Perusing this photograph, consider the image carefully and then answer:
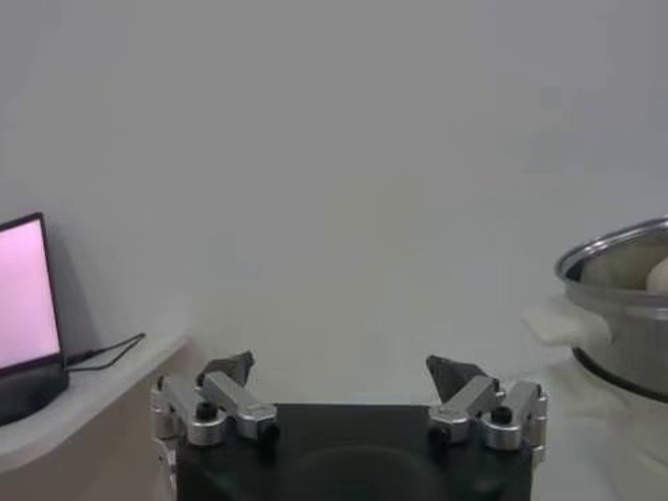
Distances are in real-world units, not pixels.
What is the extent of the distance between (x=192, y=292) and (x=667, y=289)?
608 mm

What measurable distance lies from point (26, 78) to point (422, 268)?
0.688m

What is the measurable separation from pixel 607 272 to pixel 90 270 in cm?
72.0

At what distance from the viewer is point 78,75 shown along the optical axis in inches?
26.97

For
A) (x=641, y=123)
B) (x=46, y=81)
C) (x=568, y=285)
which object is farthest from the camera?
(x=46, y=81)

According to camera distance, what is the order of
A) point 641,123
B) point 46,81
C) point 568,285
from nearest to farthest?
point 568,285, point 641,123, point 46,81

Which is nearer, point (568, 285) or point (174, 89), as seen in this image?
point (568, 285)

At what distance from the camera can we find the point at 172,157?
27.01 inches

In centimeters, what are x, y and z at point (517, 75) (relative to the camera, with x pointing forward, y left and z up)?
(62.7, -25.6, 24.3)

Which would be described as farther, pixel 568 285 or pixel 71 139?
pixel 71 139

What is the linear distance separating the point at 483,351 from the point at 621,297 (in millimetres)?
405

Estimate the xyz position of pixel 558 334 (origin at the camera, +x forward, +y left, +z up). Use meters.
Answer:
(0.325, -0.162, -0.061)

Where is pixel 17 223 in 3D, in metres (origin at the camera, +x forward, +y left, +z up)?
(0.691, 0.502, 0.042)

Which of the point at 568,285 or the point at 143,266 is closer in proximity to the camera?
the point at 568,285

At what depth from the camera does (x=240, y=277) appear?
0.697 meters

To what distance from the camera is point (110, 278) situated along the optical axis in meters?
0.715

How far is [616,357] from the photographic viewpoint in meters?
0.311

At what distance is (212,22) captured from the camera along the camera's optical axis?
659 mm

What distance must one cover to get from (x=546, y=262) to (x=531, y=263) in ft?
0.069

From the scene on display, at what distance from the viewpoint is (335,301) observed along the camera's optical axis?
2.255 feet

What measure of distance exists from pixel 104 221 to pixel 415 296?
50.5 cm

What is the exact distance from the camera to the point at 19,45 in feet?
2.257

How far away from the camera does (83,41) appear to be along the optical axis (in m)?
0.679
